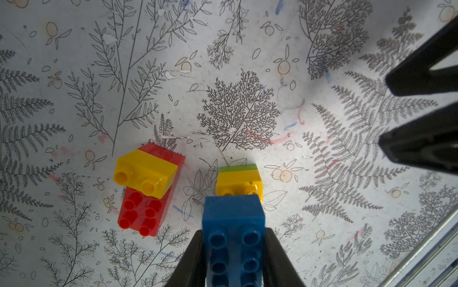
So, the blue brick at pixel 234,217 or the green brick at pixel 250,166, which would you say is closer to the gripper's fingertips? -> blue brick
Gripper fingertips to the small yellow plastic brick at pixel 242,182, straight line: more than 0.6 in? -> Yes.
